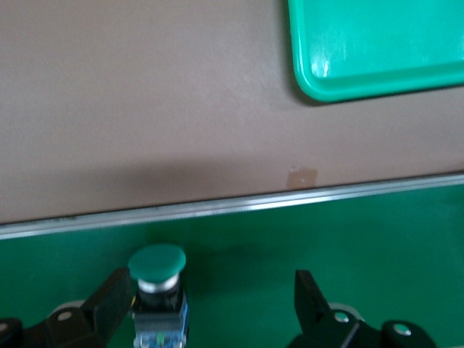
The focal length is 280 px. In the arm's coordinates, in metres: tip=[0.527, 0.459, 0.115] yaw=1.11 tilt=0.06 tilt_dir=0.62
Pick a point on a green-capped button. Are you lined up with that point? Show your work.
Green-capped button: pixel (156, 262)
Spot straight below the gripper: (215, 244)
Error right in the picture ≈ -0.042 m
Error up in the picture ≈ -0.006 m
Picture right, in the arm's axes = (cos(yaw), sin(yaw)) = (cos(1.11), sin(1.11)) = (0.445, 0.896)
Picture up, in the arm's axes = (-sin(yaw), cos(yaw)) = (-0.896, 0.445)
Move = error right · picture right + error up · picture up = -0.042 · (0.445, 0.896) + (-0.006) · (-0.896, 0.445) = (-0.013, -0.040) m
New position = tip + move = (0.527, 0.459) + (-0.013, -0.040) = (0.514, 0.419) m
Distance to move = √((-0.013)² + (-0.040)²) = 0.042 m
Lined up (within 0.02 m)? 0.042 ≥ 0.02, so no
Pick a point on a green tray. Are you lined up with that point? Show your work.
Green tray: pixel (358, 48)
Spot straight below the gripper: (215, 244)
Error right in the picture ≈ 0.137 m
Error up in the picture ≈ 0.162 m
Picture right, in the arm's axes = (cos(yaw), sin(yaw)) = (cos(1.11), sin(1.11)) = (0.445, 0.896)
Picture up, in the arm's axes = (-sin(yaw), cos(yaw)) = (-0.896, 0.445)
Move = error right · picture right + error up · picture up = 0.137 · (0.445, 0.896) + 0.162 · (-0.896, 0.445) = (-0.084, 0.195) m
New position = tip + move = (0.527, 0.459) + (-0.084, 0.195) = (0.443, 0.654) m
Distance to move = √((-0.084)² + 0.195²) = 0.212 m
Lined up (within 0.02 m)? 0.212 ≥ 0.02, so no
